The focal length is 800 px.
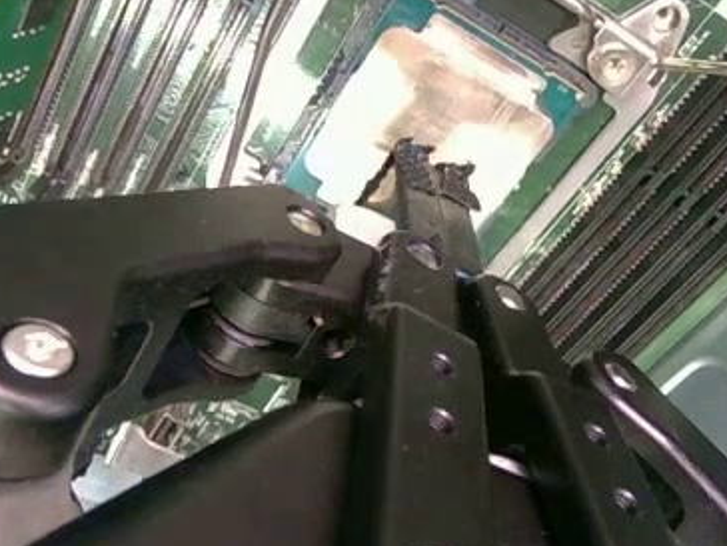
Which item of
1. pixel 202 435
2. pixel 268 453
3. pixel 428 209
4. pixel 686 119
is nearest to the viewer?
pixel 268 453

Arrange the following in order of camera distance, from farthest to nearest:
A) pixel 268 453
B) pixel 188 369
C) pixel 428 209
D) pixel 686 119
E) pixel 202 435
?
1. pixel 202 435
2. pixel 686 119
3. pixel 428 209
4. pixel 188 369
5. pixel 268 453

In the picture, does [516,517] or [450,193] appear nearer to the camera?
[516,517]

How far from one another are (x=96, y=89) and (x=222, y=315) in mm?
87

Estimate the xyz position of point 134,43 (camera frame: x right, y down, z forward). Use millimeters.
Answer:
(-48, -48, 165)

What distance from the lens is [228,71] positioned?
0.168 meters

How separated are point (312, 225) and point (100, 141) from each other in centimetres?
8.4

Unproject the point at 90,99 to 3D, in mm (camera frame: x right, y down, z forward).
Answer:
(-60, -38, 172)

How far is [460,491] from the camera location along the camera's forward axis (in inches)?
2.94

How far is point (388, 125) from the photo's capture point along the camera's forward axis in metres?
0.168

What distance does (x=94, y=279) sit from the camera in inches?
3.18

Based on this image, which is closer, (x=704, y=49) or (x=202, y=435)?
(x=704, y=49)

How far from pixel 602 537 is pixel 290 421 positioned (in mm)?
33

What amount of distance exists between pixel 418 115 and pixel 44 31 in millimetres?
76

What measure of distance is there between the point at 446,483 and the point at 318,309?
41 mm

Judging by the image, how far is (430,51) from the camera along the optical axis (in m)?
0.158

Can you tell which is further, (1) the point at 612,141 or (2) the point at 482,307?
(1) the point at 612,141

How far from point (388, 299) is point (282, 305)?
14mm

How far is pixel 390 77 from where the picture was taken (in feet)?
0.530

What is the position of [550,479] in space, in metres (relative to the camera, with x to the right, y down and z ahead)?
(0.021, 0.023, 0.090)

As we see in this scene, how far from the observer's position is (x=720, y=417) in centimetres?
19.0

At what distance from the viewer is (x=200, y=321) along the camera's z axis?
0.108m

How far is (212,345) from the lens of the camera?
0.352ft
